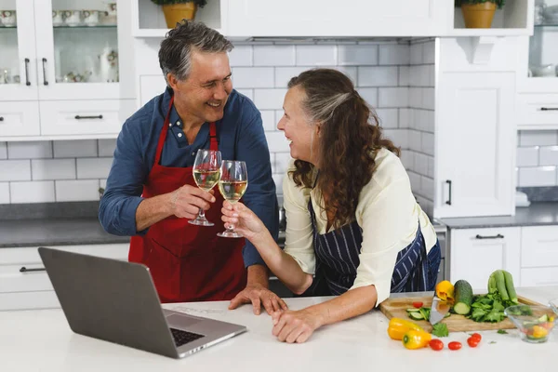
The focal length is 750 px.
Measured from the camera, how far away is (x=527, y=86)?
3904mm

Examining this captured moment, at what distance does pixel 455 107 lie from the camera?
3787 mm

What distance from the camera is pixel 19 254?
11.6 ft

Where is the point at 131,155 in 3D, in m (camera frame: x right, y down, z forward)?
(-0.52, -0.11, 2.66)

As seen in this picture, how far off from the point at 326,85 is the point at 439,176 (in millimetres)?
1709

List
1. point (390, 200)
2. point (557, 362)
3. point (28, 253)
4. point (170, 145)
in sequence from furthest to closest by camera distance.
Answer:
point (28, 253) → point (170, 145) → point (390, 200) → point (557, 362)

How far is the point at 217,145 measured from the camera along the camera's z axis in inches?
105

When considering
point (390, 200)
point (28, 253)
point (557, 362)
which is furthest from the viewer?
point (28, 253)

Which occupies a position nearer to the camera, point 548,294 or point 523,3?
point 548,294

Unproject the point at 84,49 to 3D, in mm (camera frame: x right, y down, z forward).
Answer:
(-988, -691, 3799)

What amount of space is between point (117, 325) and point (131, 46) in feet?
7.23

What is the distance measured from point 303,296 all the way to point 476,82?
5.50 ft

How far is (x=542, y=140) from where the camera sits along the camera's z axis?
4.36 meters

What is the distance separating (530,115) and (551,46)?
44cm

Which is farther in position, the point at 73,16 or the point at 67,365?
the point at 73,16

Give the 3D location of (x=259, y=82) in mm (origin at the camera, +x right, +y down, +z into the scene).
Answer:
(-104, -566, 4086)

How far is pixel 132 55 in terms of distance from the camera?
3.76 meters

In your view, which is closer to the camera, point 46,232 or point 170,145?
point 170,145

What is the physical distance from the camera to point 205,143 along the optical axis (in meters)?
2.68

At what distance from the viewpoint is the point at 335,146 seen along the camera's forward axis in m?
2.27

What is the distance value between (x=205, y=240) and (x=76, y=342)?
0.89m

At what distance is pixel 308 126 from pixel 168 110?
0.64 metres

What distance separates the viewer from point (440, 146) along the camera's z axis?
380 centimetres
